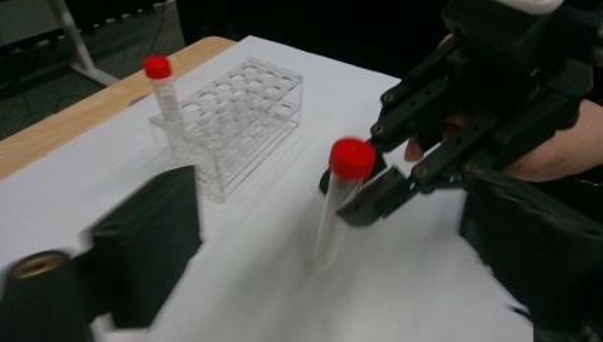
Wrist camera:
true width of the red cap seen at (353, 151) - 0.8 inches.
